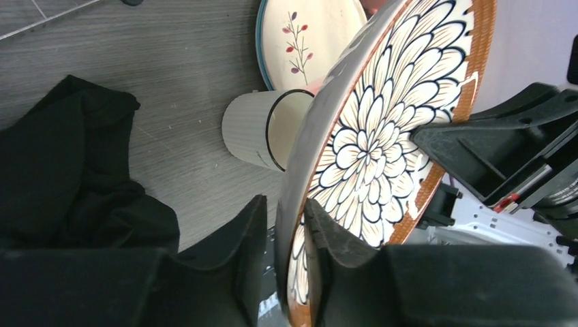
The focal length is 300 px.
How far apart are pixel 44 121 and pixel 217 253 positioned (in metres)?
0.21

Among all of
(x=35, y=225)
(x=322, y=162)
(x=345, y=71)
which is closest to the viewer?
(x=345, y=71)

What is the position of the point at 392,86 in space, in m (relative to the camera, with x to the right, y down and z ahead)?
(0.061, -0.046, 0.171)

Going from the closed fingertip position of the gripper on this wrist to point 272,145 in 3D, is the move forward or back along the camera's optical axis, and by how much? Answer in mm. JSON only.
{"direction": "forward", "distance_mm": 137}

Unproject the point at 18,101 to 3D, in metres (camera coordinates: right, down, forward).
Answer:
(-0.215, -0.050, 0.231)

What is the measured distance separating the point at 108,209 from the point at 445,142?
27.6 centimetres

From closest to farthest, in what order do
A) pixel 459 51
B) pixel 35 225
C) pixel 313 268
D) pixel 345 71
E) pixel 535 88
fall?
pixel 313 268 < pixel 345 71 < pixel 459 51 < pixel 35 225 < pixel 535 88

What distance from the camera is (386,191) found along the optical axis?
229mm

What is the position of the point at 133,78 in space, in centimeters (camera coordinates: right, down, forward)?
(-15.0, -8.4, 28.2)

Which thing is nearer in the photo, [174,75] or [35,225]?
[35,225]

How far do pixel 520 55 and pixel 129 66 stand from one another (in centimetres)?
70.9

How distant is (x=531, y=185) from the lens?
0.22 metres

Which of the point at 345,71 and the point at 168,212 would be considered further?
the point at 168,212

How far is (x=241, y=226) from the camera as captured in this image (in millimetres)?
98

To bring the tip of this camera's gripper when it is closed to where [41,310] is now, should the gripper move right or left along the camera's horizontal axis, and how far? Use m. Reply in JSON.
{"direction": "left", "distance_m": 0.023}

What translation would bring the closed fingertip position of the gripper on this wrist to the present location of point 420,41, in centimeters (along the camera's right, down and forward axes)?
(7.6, -8.8, 1.5)

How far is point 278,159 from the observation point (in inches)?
11.52

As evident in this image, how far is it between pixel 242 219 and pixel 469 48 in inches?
6.98

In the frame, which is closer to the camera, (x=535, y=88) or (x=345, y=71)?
(x=345, y=71)

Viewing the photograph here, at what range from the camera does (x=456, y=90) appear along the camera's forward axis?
207 millimetres

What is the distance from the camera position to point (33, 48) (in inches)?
9.15

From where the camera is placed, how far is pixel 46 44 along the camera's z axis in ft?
0.78

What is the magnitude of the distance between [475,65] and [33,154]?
0.31 metres

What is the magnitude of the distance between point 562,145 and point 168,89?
0.34 metres

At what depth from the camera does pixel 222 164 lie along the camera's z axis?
1.185 feet

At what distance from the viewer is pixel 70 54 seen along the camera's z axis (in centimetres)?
24.8

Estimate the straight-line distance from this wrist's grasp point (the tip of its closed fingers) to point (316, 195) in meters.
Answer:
0.02
